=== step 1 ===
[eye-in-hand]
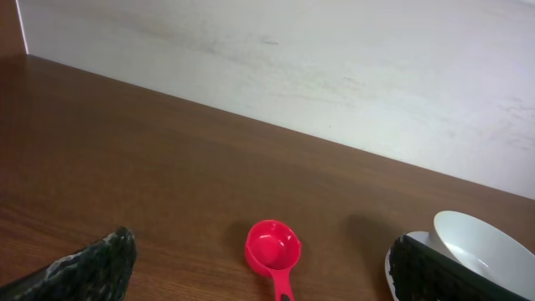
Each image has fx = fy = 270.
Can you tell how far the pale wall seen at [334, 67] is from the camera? approximately 0.566 metres
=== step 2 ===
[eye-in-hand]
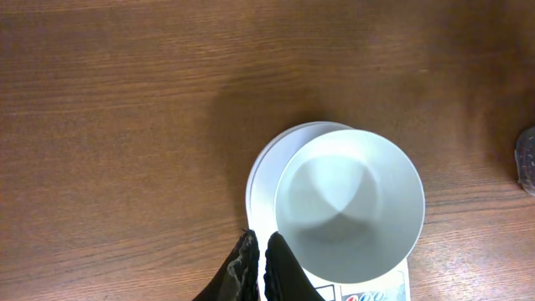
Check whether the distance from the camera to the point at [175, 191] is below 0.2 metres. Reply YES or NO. NO
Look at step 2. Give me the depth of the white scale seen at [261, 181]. approximately 0.250 metres
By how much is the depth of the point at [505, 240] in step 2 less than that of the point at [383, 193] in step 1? 0.189 metres
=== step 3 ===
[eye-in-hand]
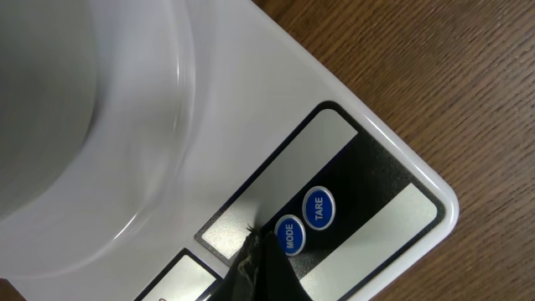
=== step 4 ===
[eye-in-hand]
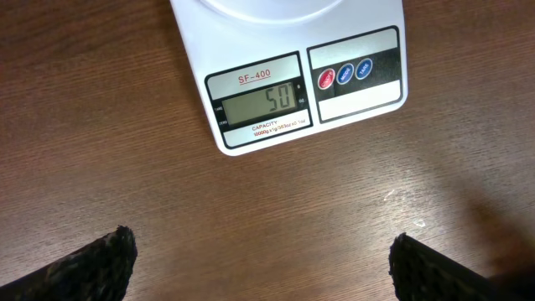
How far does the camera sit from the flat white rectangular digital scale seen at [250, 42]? approximately 0.182 metres
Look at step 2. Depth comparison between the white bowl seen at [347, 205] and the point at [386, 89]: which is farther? the point at [386, 89]
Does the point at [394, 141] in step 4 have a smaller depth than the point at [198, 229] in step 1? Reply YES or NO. YES
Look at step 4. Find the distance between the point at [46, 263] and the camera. approximately 0.225 metres
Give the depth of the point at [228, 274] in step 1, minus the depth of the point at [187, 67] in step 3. 0.191 metres
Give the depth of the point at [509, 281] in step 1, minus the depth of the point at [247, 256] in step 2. 0.227 metres
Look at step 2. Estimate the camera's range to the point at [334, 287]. approximately 0.271 metres
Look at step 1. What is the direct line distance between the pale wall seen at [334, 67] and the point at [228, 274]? approximately 0.455 metres
